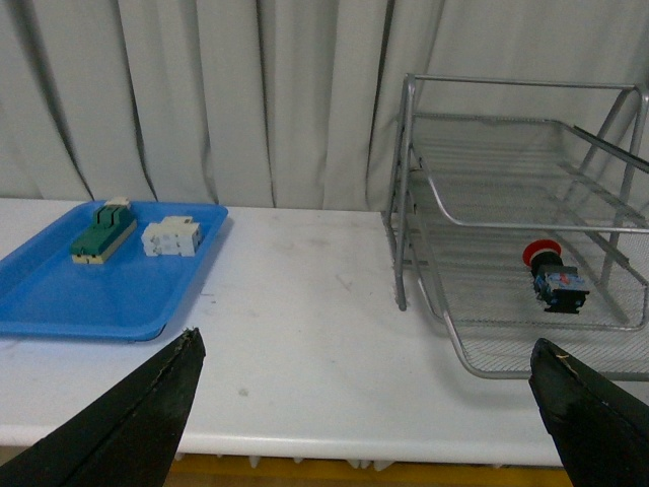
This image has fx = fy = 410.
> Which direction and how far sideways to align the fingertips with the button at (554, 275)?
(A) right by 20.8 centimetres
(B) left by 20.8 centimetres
A
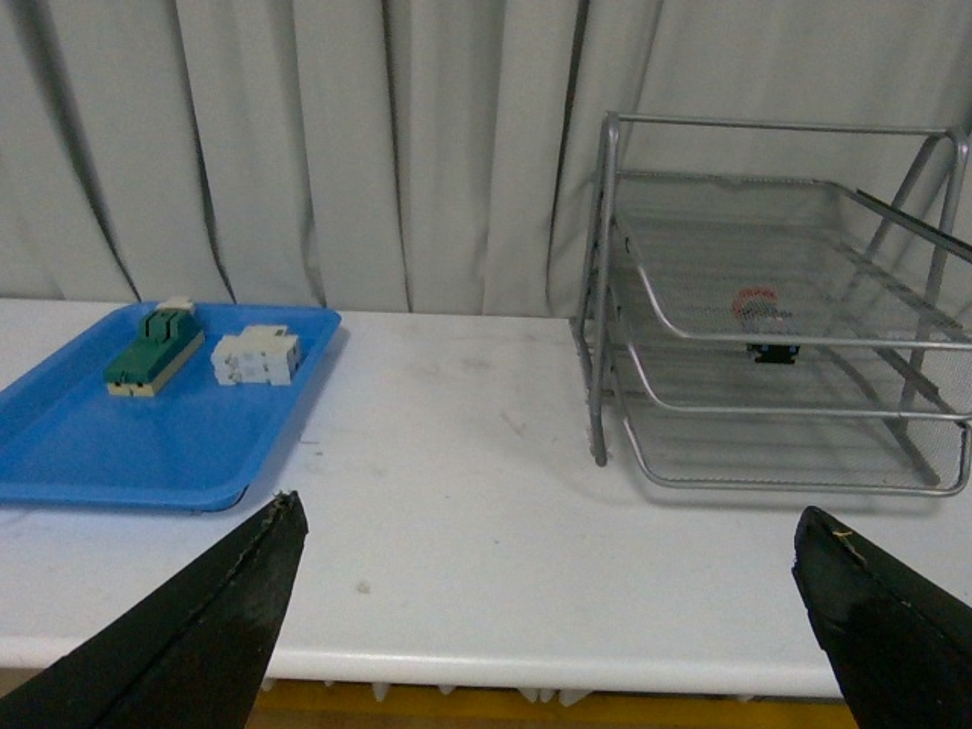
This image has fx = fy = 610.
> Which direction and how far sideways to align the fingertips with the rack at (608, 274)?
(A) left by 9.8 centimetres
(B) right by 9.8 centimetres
B
